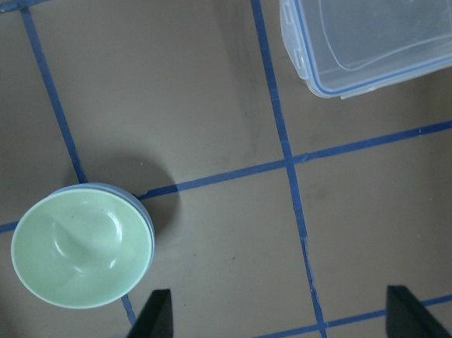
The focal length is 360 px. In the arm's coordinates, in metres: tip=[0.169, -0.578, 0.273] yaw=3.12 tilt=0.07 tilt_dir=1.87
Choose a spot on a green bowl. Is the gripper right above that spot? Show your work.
Green bowl: at (81, 251)
Where the gripper would land: (255, 173)
Gap right in the picture ~ -0.210 m
Gap up in the picture ~ -0.089 m
Picture right, in the arm's axes = (cos(yaw), sin(yaw)) = (cos(3.12), sin(3.12)) = (-1.000, 0.022)
Picture up, in the arm's axes = (-sin(yaw), cos(yaw)) = (-0.022, -1.000)
Move = gap right * picture right + gap up * picture up = -0.210 * (-1.000, 0.022) + (-0.089) * (-0.022, -1.000) = (0.212, 0.084) m
Goal = tip + move = (0.169, -0.578) + (0.212, 0.084) = (0.381, -0.494) m
Distance to move = sqrt(0.212**2 + 0.084**2) = 0.228 m
Lined up (within 0.02 m)? 0.228 >= 0.02, so no
